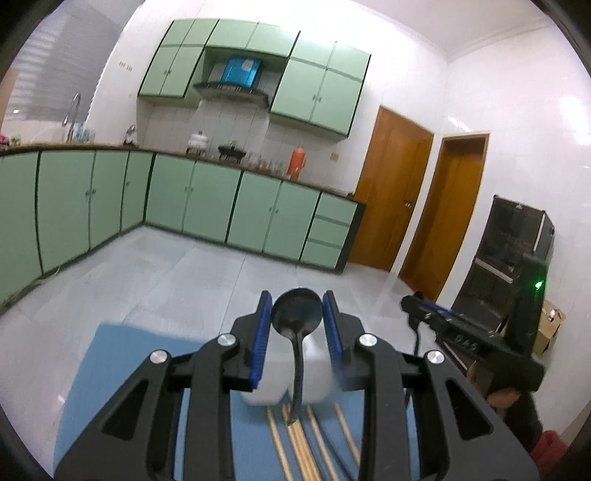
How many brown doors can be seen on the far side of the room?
There are two brown doors.
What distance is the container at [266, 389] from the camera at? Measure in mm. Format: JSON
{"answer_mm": 253}
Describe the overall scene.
A robot's black gripper with blue fingers holds a dark ladle-like utensil above a blue mat, where a white container and several thin sticks can be seen. Behind it is a room with green cabinets, white walls and a pale tiled floor. Another black robot arm or gripper reaches in from the right.
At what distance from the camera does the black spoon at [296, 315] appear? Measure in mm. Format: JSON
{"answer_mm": 117}
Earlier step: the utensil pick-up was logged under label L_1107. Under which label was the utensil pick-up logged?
L_1107
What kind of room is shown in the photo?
A kitchen
